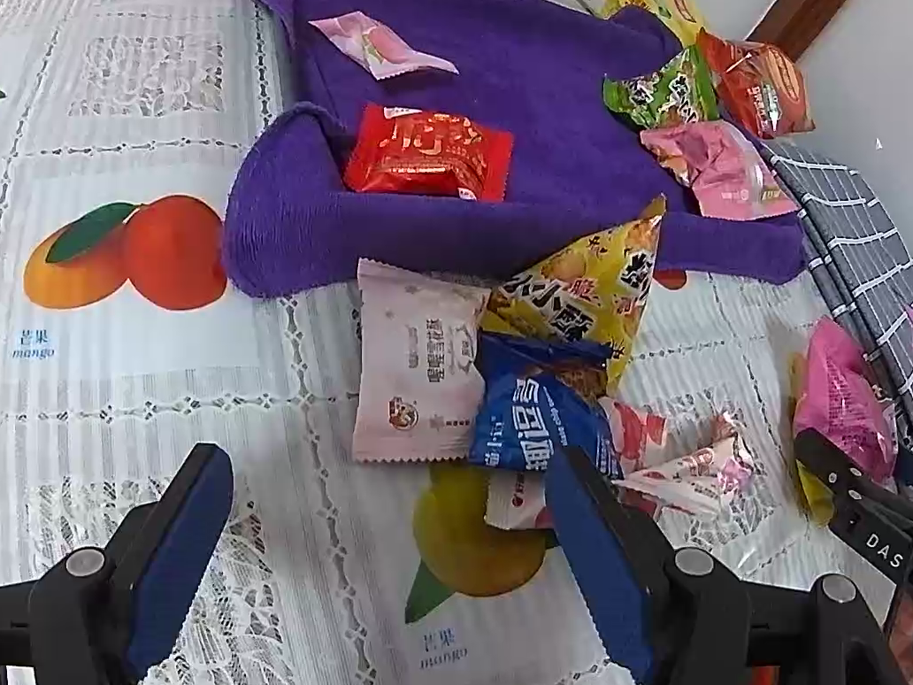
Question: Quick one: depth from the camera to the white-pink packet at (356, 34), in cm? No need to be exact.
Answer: 27 cm.

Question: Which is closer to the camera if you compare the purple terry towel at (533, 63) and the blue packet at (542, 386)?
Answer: The blue packet.

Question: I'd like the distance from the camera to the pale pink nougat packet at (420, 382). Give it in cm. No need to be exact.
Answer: 18 cm.

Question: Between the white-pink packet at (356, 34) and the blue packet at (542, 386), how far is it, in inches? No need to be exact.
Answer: 8 in.

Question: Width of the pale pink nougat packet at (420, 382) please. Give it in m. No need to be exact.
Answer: 0.04 m.

